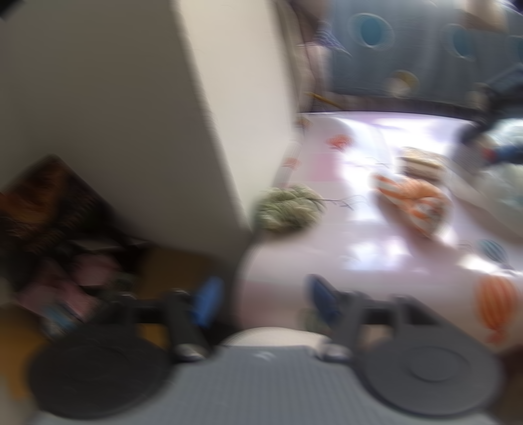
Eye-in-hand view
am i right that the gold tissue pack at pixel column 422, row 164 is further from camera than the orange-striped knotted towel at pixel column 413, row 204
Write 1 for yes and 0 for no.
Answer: 1
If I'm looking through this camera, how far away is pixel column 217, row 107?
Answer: The camera is 24.4 cm from pixel column 217, row 107.
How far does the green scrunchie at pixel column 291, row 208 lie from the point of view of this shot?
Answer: Looks like 30.9 cm.
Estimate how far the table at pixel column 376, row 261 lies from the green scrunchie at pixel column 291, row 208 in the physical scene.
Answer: I get 12.6 cm.
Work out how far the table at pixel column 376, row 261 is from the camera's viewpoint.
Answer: Approximately 26.8 cm.
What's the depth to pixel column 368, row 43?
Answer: Its depth is about 102.7 cm.
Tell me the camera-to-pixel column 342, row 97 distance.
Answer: 139.8 cm or so.
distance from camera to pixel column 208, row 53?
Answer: It's about 20.7 cm away.
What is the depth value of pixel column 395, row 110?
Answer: About 132.5 cm.
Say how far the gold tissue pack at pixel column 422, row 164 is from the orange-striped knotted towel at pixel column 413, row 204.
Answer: Just about 12.2 cm.
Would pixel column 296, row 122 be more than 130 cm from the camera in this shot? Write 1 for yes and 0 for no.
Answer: 0
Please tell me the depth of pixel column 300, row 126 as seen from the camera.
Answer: Looks like 60.4 cm.
